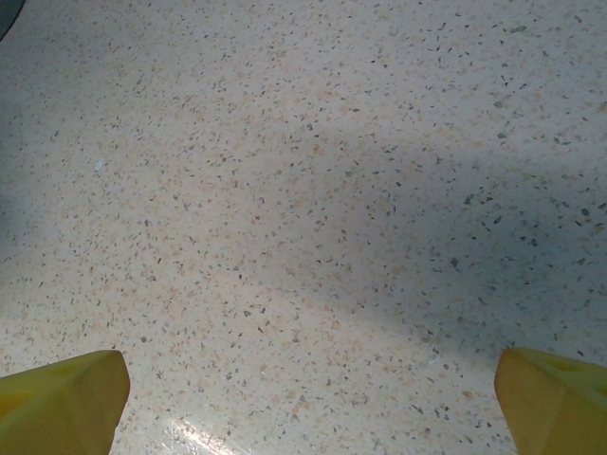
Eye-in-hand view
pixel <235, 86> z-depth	24.9 centimetres.
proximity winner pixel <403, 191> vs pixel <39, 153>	Pixel <403, 191>.
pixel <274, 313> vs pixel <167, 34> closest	Pixel <274, 313>.
